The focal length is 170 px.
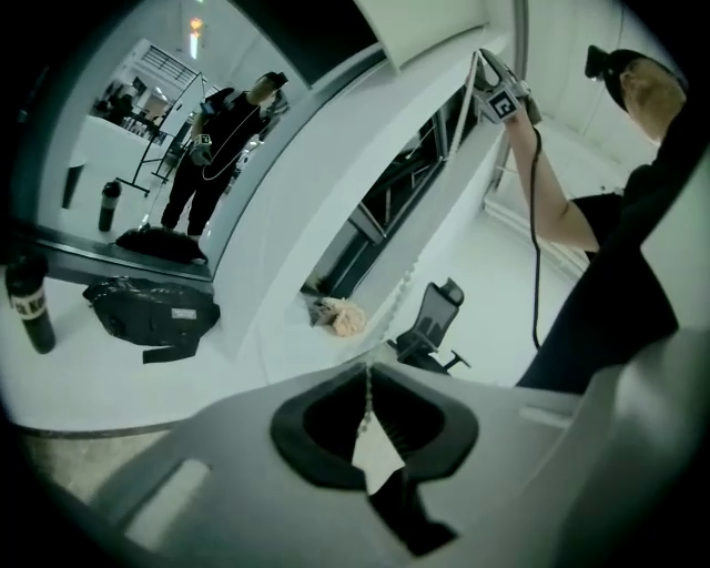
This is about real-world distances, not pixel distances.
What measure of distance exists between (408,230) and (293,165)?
82.1cm

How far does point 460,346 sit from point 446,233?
1574 millimetres

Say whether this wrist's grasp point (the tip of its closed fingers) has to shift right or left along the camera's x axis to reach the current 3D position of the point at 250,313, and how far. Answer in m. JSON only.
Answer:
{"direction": "left", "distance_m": 0.269}

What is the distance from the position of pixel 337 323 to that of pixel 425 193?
1.013 meters

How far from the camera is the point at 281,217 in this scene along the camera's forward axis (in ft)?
1.157

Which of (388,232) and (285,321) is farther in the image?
(388,232)

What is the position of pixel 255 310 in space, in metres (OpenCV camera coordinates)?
(-0.239, 0.068, 0.345)

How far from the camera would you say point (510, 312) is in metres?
1.712

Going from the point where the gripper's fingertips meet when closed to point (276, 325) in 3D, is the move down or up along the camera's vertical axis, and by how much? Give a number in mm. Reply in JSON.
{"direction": "down", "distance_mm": 69}

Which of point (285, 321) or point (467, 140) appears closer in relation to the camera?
point (285, 321)

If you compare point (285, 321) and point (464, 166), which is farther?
point (464, 166)

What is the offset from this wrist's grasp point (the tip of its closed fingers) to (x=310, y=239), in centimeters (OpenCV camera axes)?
(-11.1, -14.0, 22.4)

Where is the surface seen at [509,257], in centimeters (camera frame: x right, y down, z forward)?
(204.2, -31.0, 179.9)

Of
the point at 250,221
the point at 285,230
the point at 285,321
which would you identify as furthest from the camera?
the point at 285,321

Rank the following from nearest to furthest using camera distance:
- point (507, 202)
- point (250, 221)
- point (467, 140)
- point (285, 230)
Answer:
point (285, 230), point (250, 221), point (467, 140), point (507, 202)

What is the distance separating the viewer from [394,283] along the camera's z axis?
1.022 m

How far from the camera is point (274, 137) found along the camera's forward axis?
501mm

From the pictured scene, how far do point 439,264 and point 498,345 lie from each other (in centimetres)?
135.2

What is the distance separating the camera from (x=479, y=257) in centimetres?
197.6

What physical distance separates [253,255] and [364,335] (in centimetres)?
93.3

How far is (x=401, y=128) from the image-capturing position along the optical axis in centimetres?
29.9

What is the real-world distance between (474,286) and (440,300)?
105.9cm

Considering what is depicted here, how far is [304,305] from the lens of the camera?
0.763 metres

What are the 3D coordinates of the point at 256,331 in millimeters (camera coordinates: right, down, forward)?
(-258, 127, 371)

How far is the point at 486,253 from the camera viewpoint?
6.375ft

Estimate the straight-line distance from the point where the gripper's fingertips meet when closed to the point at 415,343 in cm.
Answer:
104.4

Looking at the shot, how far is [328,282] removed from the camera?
47.05 inches
